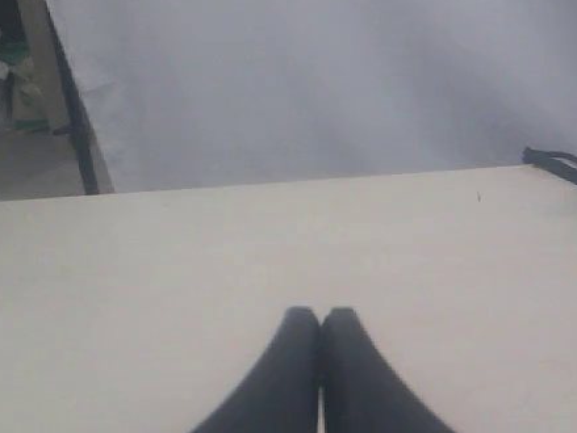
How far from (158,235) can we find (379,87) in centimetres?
46.6

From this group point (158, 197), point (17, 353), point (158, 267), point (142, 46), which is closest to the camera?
point (17, 353)

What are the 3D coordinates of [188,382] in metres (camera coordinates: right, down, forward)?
(-0.066, 0.111, 0.443)

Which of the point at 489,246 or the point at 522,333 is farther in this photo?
the point at 489,246

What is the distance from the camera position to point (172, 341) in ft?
1.59

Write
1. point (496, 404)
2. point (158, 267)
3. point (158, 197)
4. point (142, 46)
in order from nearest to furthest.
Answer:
point (496, 404) < point (158, 267) < point (158, 197) < point (142, 46)

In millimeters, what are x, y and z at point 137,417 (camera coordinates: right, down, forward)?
(-94, 126, 417)

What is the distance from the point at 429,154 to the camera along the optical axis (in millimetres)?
1013

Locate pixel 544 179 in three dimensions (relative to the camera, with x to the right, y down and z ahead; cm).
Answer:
(28.3, -4.1, 70.1)

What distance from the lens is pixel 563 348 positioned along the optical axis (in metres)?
0.44

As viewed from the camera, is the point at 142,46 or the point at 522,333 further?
the point at 142,46

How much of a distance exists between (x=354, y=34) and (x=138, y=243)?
48.0 cm

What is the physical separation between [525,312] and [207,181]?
2.032ft

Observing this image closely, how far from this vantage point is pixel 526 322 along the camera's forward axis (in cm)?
47.1

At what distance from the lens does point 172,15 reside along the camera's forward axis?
0.91 metres

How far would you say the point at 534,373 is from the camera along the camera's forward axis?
42.1 cm

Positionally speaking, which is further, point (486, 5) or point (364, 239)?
point (486, 5)

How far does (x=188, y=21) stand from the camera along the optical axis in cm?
91.0

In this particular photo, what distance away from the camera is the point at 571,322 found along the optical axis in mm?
467

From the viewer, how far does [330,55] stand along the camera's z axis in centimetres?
93.8

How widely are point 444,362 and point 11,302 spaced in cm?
35.4

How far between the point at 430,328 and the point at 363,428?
413 mm

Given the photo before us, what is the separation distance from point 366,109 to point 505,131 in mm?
234
